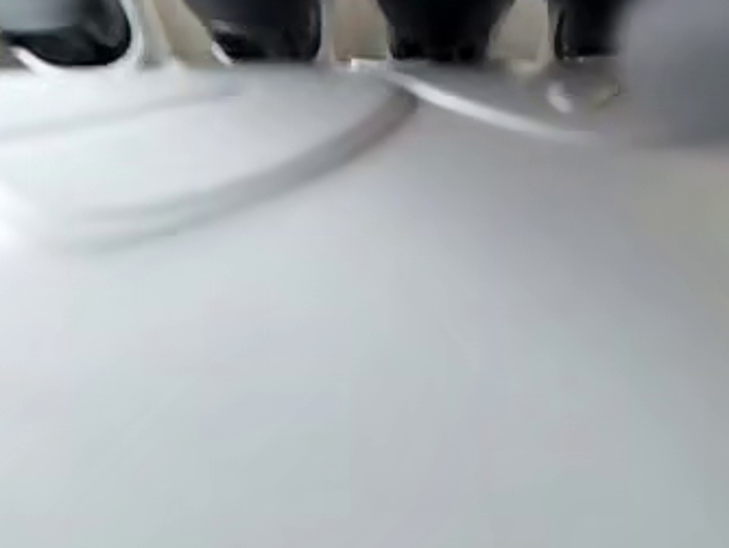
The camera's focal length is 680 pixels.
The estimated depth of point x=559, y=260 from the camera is 3.2 inches.
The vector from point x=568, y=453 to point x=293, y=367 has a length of 1.0 inches.
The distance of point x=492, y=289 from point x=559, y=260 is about 0.6 inches.
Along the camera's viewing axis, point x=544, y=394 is 2.4 inches out.
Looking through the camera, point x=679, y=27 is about 2.5 inches away.
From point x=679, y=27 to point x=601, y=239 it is 1.1 inches.
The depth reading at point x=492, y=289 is 2.7 inches.
